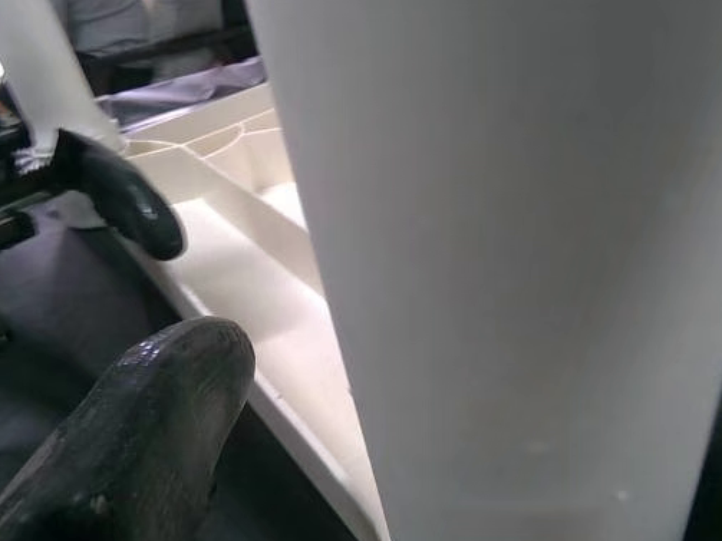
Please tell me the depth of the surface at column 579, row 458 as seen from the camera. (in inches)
2.1 in

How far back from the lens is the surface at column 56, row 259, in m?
0.311 m

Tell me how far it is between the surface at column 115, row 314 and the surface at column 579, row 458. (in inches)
9.9 in

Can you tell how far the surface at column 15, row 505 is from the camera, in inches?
2.2 in

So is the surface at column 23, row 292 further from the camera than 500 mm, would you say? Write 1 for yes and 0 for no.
0

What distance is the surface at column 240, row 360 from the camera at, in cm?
9.2 cm

